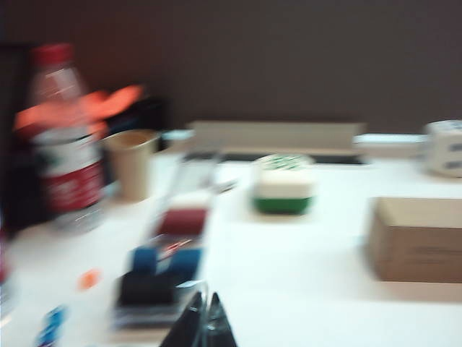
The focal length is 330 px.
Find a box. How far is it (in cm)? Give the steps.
Pixel: (414, 241)
Endpoints: (413, 280), (415, 198)
Apparent span = √((415 − 413)² + (280 − 198)²) = 82 px
Real span ≈ 8.8 cm
Depth = focal length × real span ÷ apparent span = 330 × 8.8 ÷ 82 = 35.4 cm
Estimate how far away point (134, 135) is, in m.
0.51
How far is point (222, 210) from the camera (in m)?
0.48
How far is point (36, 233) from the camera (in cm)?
43.5
